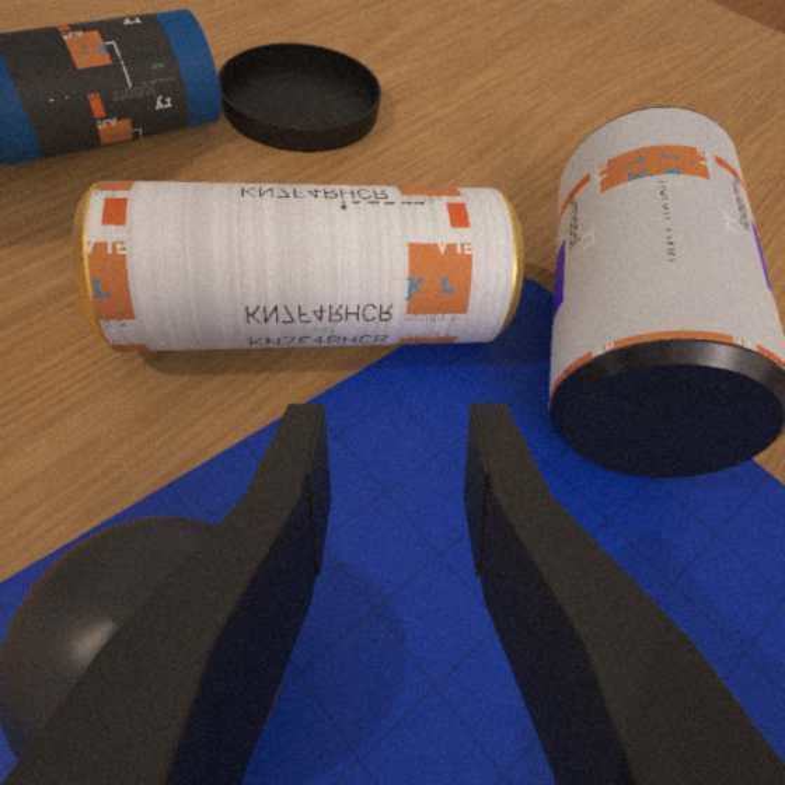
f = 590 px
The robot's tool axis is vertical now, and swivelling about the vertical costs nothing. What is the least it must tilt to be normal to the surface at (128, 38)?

22 degrees.

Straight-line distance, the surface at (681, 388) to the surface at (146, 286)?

15 cm.

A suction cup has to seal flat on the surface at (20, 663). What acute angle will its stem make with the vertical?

39 degrees.

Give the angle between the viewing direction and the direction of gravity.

35 degrees.

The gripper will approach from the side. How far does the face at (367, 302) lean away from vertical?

20 degrees.

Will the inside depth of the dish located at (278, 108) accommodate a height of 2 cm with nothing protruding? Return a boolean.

False

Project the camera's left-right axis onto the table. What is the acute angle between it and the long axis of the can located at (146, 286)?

8 degrees.

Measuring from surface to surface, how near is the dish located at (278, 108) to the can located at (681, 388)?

10 cm.

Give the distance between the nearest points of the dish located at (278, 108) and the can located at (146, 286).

8 cm.

